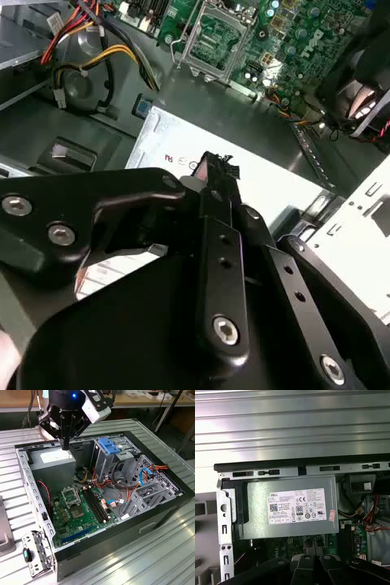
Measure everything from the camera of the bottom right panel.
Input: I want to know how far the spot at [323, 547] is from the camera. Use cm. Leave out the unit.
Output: 34.6
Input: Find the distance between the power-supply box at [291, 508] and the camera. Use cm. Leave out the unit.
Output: 21.5
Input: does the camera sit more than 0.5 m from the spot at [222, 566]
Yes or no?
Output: No
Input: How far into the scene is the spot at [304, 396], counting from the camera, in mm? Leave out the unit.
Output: 381
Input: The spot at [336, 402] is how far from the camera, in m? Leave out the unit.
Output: 0.377
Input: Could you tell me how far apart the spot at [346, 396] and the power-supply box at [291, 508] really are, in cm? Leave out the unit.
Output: 32.0
